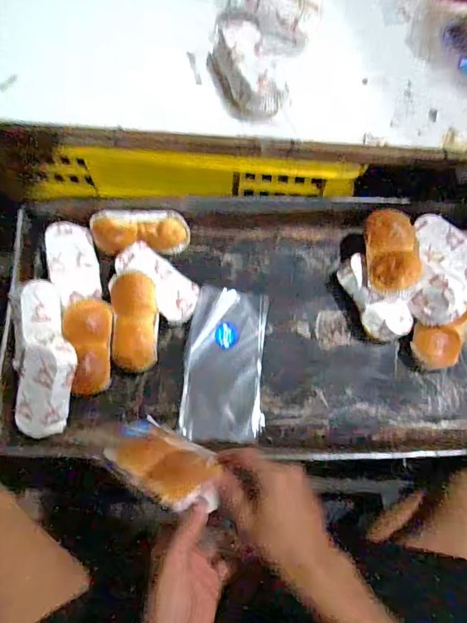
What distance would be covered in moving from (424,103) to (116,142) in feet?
1.490

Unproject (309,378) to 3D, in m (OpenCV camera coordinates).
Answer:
(0.113, 0.100, 0.658)

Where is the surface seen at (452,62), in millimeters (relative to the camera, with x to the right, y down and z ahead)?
(343, -389, 687)

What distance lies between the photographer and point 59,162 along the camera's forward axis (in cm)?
64.5

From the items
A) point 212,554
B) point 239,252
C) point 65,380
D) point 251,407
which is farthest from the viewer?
point 239,252

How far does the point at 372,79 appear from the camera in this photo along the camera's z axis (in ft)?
2.180

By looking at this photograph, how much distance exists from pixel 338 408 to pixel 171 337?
27.1 centimetres

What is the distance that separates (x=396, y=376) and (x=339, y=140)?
0.354 meters

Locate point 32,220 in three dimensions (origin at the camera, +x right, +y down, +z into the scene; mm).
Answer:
(-297, -134, 650)

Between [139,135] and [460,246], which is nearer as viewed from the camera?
[139,135]

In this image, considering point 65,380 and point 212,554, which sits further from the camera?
point 65,380

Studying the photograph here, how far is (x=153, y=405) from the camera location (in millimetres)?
646

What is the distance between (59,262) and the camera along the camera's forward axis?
0.661 meters

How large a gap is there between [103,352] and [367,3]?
2.246 ft

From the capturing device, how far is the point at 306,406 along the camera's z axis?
0.644 meters

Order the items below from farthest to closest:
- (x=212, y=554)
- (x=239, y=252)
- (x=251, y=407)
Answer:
(x=239, y=252) > (x=251, y=407) > (x=212, y=554)

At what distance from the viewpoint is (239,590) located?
0.374 m

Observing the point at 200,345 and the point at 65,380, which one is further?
the point at 200,345

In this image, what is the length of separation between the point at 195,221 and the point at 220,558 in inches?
19.24

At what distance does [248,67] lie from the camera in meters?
0.585

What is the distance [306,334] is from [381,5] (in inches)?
21.36

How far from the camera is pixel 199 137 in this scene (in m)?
0.624

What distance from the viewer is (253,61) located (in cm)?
58.9
